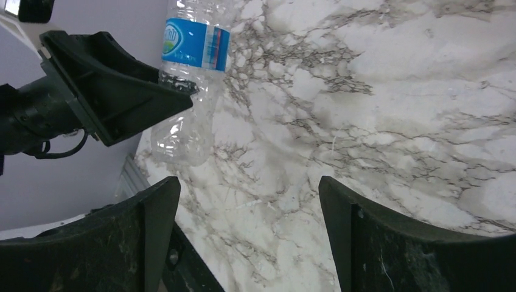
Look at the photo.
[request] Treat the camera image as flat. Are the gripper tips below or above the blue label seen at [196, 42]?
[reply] Below.
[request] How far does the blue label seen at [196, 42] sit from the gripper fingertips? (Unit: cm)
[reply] Roughly 15.2cm.
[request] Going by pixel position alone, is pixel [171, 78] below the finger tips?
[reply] No.
